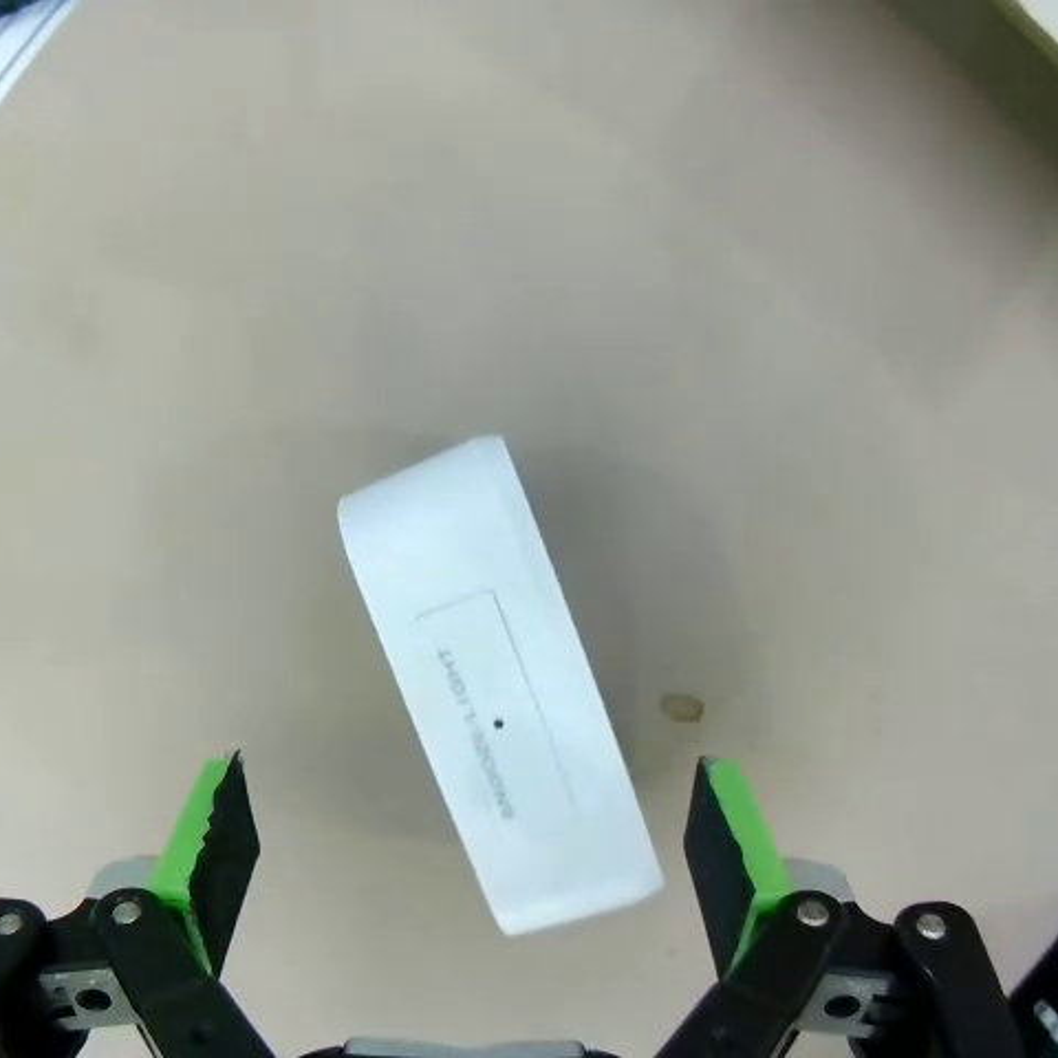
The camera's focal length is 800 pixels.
Could you tell me the width of the clock seen at (492, 684)? Use a full sentence.
Edge to edge, the clock seen at (492, 684) spans 47 millimetres.
Tell me how far into the scene the clock seen at (492, 684) sits, measured from the camera. Use a full sentence.
Relative to the camera, the clock seen at (492, 684) sits at a depth of 195 millimetres.
